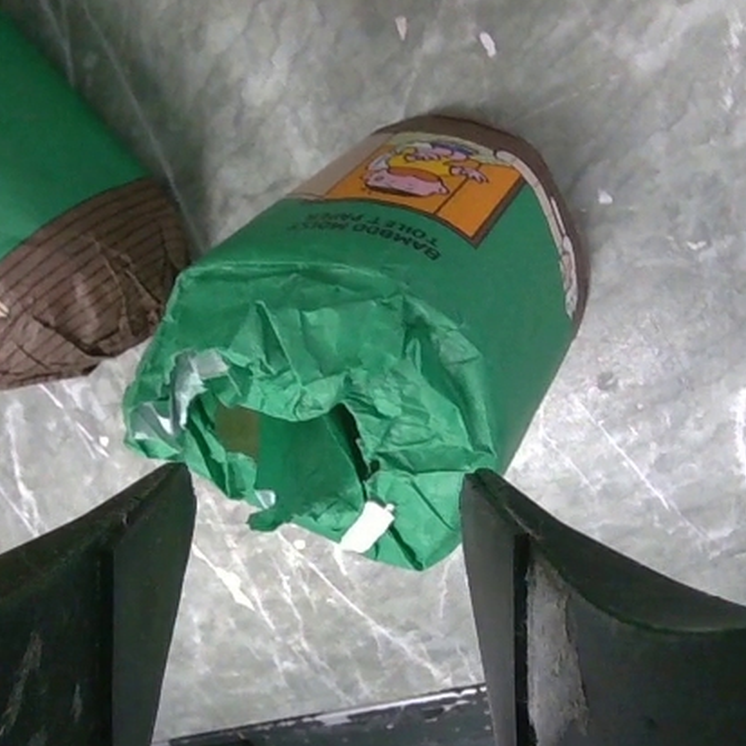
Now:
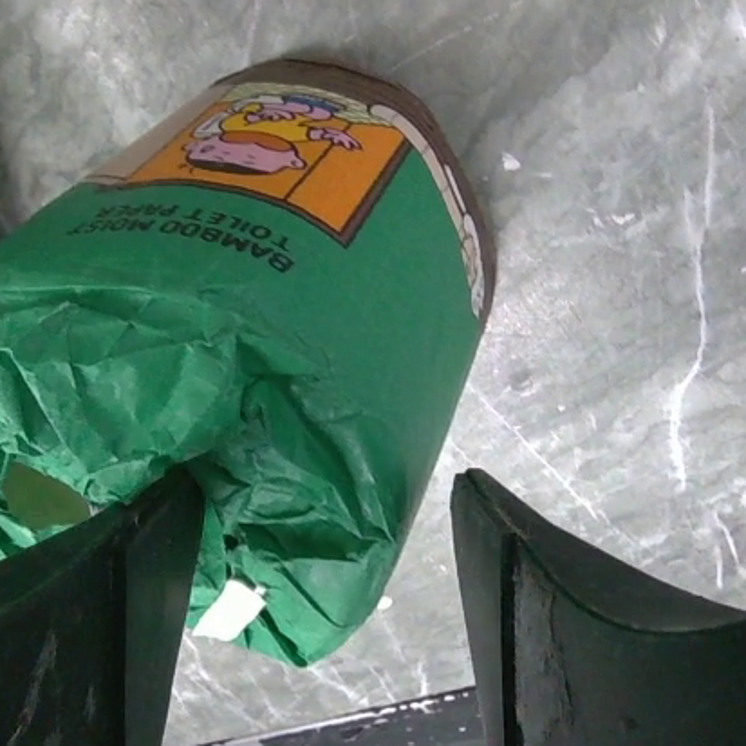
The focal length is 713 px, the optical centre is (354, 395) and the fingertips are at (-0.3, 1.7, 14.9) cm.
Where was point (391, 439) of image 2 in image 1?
[498, 383]
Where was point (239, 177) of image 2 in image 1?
[402, 198]
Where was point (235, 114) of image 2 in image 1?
[397, 155]
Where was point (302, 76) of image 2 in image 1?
[446, 128]
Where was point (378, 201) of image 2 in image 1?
[499, 219]
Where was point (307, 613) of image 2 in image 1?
[428, 518]
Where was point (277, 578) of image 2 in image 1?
[404, 494]
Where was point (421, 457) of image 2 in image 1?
[518, 408]
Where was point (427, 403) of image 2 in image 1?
[525, 368]
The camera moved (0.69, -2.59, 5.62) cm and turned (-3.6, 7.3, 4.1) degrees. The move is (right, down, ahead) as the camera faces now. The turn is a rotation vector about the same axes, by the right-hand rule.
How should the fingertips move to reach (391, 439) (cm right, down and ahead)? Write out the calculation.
Same point in image 1: (498, 383)
Lens distortion: small
With the camera's turn undone = (498, 383) rotated by (3.6, -7.3, -4.1) degrees = (403, 332)
Disparity in y = 332 - 439 = -107 px
Pixels from centre = 332 - 395 = -63 px
Depth = (focal length * move down - pixels from centre * move ahead) / disparity = (713 * (-2.59) - (-63) * 5.62) / (-107) = (-1846.67 - (-354.06)) / (-107) = -1492.61 / (-107) = 13.9 cm
Right of the camera = (x - centre x) * depth / focal length = (391 - 354) * 13.9 / 713 = 0.7 cm
Down from the camera = (y - centre y) * depth / focal length = (439 - 395) * 13.9 / 713 = 0.9 cm
Offset = (right, down, depth) - fingertips = (0.7, 0.9, 13.9) - (-0.3, 1.7, 14.9) = (1.0, -0.8, -1.0) cm
Between the fingers? maybe
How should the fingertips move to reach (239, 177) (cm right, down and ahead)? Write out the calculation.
Same point in image 1: (402, 198)
Lens distortion: small
With the camera's turn undone = (402, 198) rotated by (3.6, -7.3, -4.1) degrees = (295, 149)
Disparity in x = 295 - 239 = 56 px
Pixels from centre = 295 - 354 = -59 px
Depth = (focal length * move right - pixels from centre * move ahead) / disparity = (713 * 0.69 - (-59) * 5.62) / 56 = (491.97 - (-331.58)) / 56 = 823.55 / 56 = 14.7 cm
Right of the camera = (x - centre x) * depth / focal length = (239 - 354) * 14.7 / 713 = -2.4 cm
Down from the camera = (y - centre y) * depth / focal length = (177 - 395) * 14.7 / 713 = -4.5 cm
Offset = (right, down, depth) - fingertips = (-2.4, -4.5, 14.7) - (-0.3, 1.7, 14.9) = (-2.1, -6.2, -0.2) cm
Between the fingers? no
